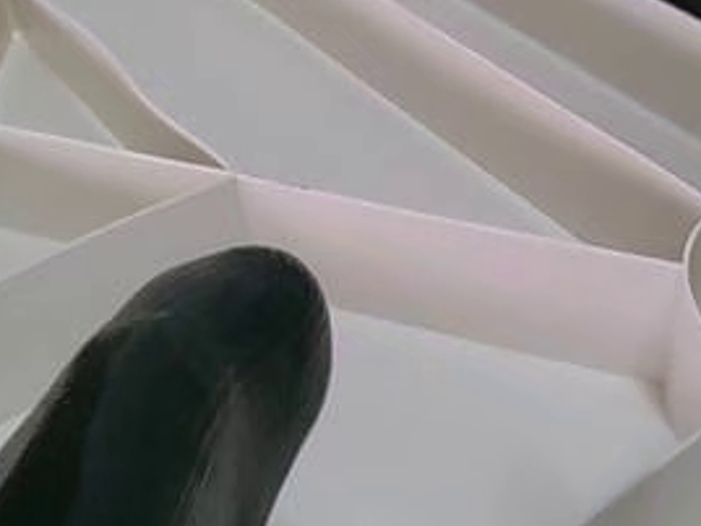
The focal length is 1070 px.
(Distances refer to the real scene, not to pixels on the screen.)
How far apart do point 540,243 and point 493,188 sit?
0.050 meters

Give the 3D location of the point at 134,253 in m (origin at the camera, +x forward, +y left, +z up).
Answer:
(0.221, 0.043, 0.002)

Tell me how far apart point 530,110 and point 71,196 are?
0.106m

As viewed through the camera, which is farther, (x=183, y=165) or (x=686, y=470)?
(x=183, y=165)

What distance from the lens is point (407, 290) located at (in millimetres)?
218

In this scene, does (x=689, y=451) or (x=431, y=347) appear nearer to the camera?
(x=689, y=451)

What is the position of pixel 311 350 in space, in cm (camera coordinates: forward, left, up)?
(10.1, 0.3, -0.8)

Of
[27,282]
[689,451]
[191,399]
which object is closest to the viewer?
[191,399]

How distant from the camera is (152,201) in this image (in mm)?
240

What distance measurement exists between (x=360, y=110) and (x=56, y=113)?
0.080 m

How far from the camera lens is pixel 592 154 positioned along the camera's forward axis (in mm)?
231

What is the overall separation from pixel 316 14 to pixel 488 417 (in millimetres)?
147

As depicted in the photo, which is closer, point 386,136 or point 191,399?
point 191,399

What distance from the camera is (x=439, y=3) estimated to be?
318 millimetres

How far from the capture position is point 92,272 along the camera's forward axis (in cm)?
21.9

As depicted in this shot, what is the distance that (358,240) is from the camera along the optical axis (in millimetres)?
221

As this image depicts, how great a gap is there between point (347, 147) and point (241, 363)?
0.188m

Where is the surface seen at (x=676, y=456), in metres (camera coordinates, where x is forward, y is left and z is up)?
(0.162, -0.051, -0.030)

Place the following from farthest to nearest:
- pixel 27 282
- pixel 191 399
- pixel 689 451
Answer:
1. pixel 27 282
2. pixel 689 451
3. pixel 191 399

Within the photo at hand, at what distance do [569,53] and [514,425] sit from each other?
128 mm

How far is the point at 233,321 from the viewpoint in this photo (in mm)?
88

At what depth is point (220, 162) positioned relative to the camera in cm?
23.5

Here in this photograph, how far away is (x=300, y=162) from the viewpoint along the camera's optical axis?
26.7 cm
